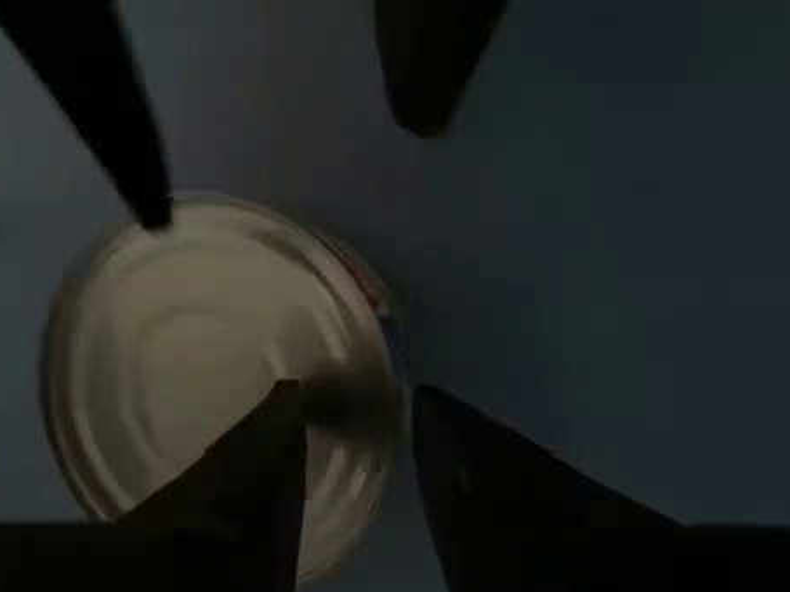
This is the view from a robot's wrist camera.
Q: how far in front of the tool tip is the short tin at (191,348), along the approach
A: Approximately 15 mm
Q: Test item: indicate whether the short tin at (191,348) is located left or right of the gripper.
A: Left
